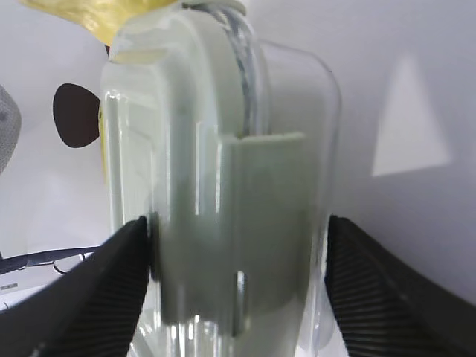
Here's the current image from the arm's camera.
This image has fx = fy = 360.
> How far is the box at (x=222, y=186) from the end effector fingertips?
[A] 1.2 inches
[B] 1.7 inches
[B]
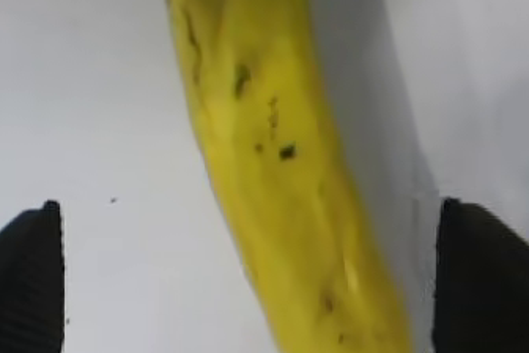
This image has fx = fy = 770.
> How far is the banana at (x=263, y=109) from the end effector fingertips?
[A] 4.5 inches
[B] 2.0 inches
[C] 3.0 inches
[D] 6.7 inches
[B]
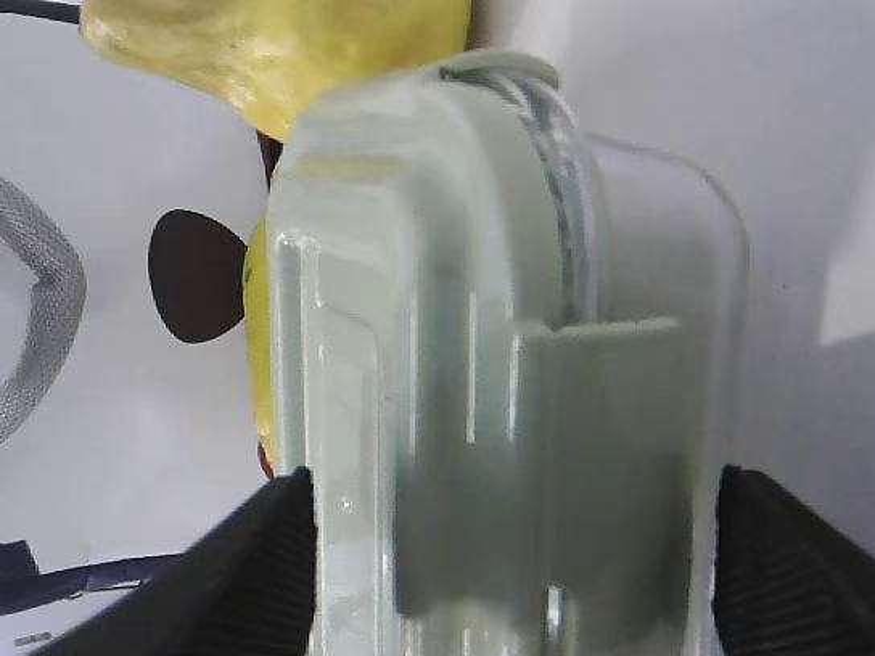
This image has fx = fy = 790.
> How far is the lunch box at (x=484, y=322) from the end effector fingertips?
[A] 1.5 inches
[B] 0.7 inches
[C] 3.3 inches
[A]
